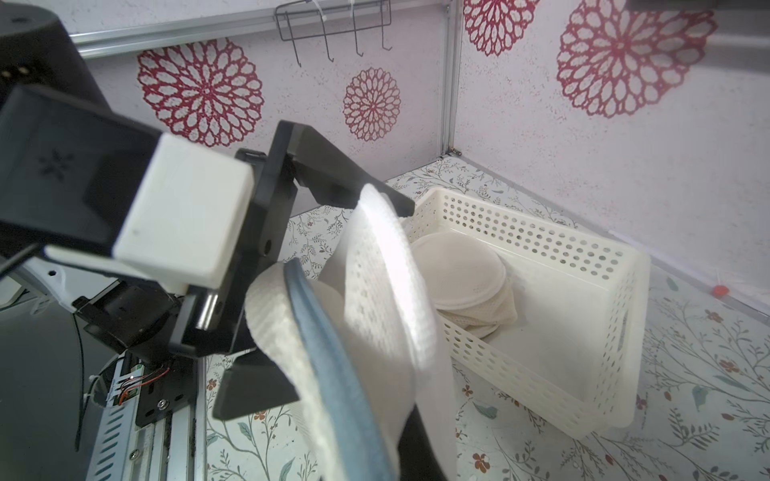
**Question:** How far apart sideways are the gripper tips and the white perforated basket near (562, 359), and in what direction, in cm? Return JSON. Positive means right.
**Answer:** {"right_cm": 23.9}

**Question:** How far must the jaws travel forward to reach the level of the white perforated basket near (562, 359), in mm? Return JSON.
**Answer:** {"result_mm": 191}

